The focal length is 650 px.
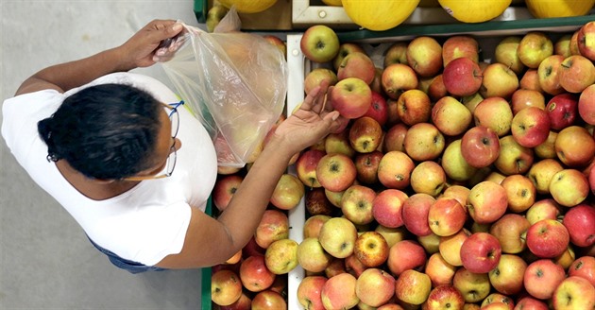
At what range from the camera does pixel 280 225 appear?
6.23 feet

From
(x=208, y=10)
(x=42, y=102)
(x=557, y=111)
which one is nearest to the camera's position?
(x=42, y=102)

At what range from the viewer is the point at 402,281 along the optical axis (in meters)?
1.70

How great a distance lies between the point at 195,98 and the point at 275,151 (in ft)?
1.41

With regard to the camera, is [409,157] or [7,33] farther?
[7,33]

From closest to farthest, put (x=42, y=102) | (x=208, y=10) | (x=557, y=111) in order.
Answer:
(x=42, y=102) → (x=557, y=111) → (x=208, y=10)

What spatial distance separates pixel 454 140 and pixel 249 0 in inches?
28.7

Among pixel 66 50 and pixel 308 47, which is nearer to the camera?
pixel 308 47

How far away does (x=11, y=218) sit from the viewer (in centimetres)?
241

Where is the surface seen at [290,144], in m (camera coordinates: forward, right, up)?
(1.61, -0.02, 0.03)

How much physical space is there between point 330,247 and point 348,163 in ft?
0.79

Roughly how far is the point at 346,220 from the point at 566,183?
0.57 m

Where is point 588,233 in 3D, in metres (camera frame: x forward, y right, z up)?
(1.59, 0.71, -0.19)

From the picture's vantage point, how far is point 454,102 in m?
1.77

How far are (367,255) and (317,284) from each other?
18 centimetres

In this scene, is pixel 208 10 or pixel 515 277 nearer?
pixel 515 277

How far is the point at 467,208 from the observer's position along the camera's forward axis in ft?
5.57

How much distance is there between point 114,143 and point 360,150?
2.85 feet

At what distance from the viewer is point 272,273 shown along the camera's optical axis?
6.31 ft

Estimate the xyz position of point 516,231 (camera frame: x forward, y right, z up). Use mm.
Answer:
(1642, 549, -191)

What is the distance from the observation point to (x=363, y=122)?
5.95ft

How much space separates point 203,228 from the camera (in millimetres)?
1370

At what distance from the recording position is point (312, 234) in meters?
1.87
